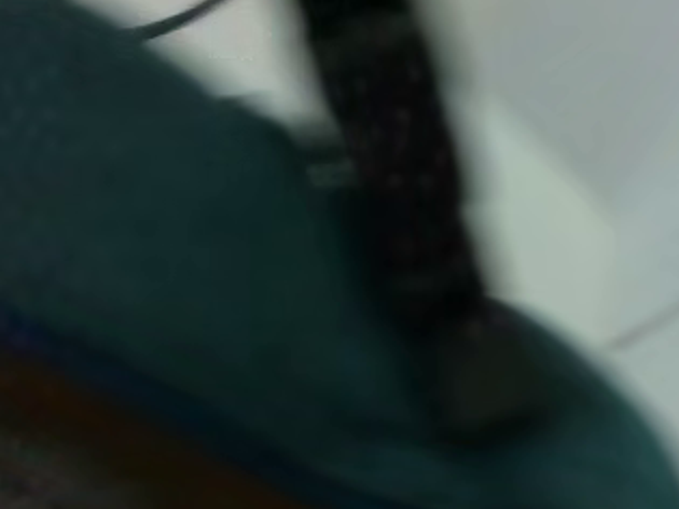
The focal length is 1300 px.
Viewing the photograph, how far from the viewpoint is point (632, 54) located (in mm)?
686

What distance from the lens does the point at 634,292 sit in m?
0.598

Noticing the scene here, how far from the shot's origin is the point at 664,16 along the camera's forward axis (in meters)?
0.673

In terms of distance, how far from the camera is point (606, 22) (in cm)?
68.9
